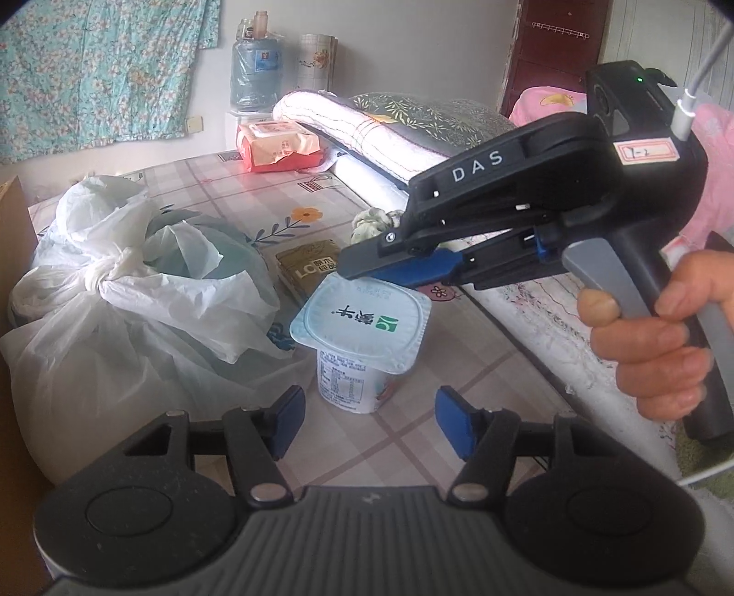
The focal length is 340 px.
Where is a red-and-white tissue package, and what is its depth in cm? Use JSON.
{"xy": [280, 146], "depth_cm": 44.8}
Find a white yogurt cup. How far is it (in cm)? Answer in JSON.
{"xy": [362, 339], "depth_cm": 15.6}
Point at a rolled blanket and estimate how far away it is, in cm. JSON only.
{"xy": [380, 133], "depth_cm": 42.4}
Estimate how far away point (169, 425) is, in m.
0.081
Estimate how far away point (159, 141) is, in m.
1.395
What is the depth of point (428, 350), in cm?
24.3
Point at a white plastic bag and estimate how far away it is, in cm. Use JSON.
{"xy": [133, 293], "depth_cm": 12.7}
